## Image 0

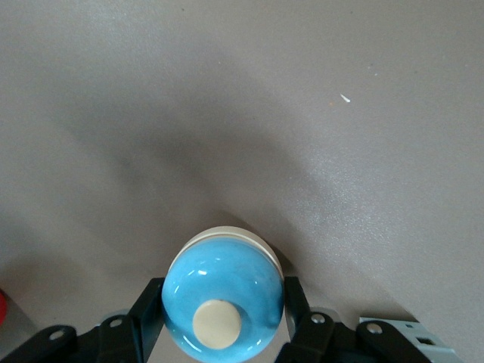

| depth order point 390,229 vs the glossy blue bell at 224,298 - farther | Point 390,229. |
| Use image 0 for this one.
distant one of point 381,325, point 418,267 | Point 418,267. |
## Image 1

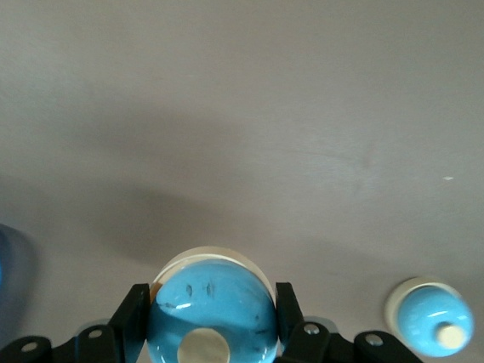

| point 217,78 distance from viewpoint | 27.9 cm. |
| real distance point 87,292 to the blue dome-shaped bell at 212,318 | 21.2 cm. |
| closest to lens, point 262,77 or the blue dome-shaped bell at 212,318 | The blue dome-shaped bell at 212,318. |
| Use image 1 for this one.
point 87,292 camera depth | 29.5 cm. |
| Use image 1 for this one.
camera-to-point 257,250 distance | 29.6 cm. |
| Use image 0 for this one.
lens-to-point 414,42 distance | 15.8 cm. |
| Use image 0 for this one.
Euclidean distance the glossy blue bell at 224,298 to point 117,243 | 8.7 cm. |
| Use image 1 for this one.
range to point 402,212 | 29.7 cm. |
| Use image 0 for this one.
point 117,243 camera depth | 17.4 cm. |
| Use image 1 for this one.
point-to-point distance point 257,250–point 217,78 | 15.5 cm. |
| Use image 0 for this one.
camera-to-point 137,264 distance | 17.5 cm. |
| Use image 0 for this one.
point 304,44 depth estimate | 16.1 cm. |
